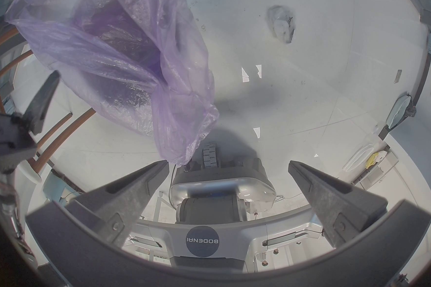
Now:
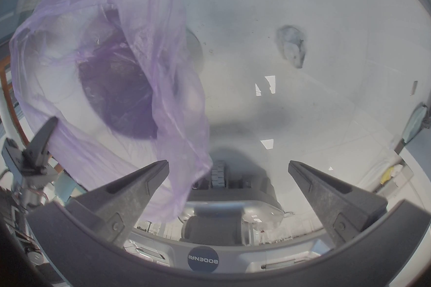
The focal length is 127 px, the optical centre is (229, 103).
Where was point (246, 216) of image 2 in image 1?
[240, 194]
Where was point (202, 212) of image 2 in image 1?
[196, 193]
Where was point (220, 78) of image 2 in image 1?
[212, 54]
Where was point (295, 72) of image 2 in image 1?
[284, 50]
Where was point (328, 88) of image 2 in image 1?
[315, 68]
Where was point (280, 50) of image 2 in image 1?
[270, 29]
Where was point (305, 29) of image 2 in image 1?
[294, 11]
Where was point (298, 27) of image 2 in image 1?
[288, 8]
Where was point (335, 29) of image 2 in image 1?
[322, 13]
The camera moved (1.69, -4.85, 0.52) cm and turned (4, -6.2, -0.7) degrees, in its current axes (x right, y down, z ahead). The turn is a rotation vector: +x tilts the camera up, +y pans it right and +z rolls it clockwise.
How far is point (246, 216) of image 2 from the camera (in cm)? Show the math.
Same point in image 1: (240, 194)
Lens distortion: too large to triangulate
Estimated depth ≈ 37.2 cm
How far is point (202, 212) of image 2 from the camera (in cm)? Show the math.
Same point in image 1: (196, 193)
Lens distortion: too large to triangulate
Estimated depth ≈ 36.6 cm
